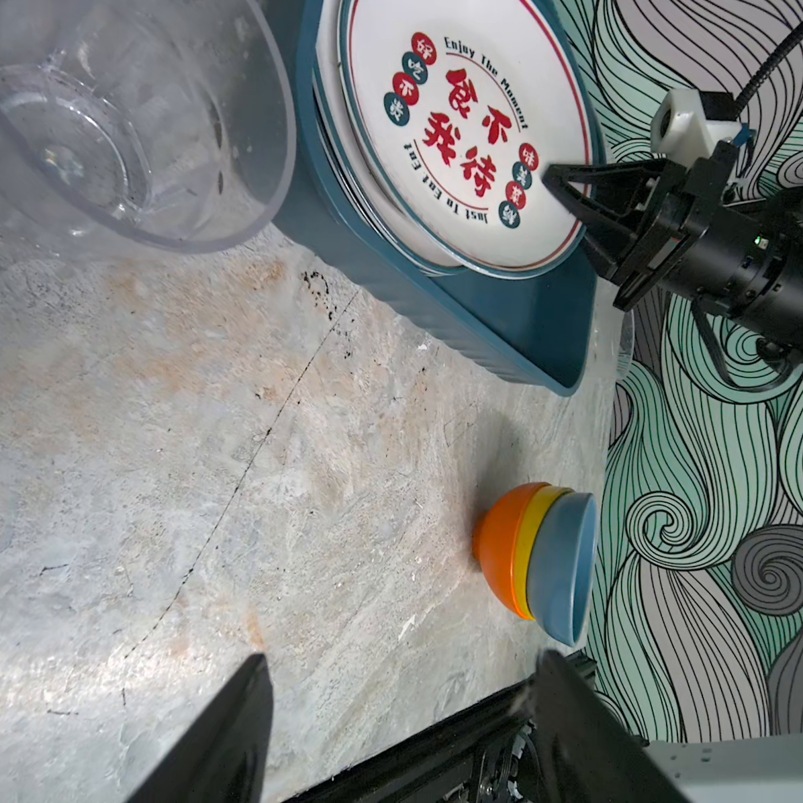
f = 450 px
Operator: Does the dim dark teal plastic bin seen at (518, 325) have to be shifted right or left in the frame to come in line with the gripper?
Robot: Left.
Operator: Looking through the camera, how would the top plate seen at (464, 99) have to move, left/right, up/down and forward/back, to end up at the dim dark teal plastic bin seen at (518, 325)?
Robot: Right by 0.078 metres, down by 0.105 metres and forward by 0.173 metres.
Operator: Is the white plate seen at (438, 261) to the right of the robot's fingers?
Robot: Yes.
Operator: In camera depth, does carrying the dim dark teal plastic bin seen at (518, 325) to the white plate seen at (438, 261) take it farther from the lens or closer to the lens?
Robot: Closer.
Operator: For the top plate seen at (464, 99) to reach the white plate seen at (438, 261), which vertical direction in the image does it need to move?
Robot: Down.
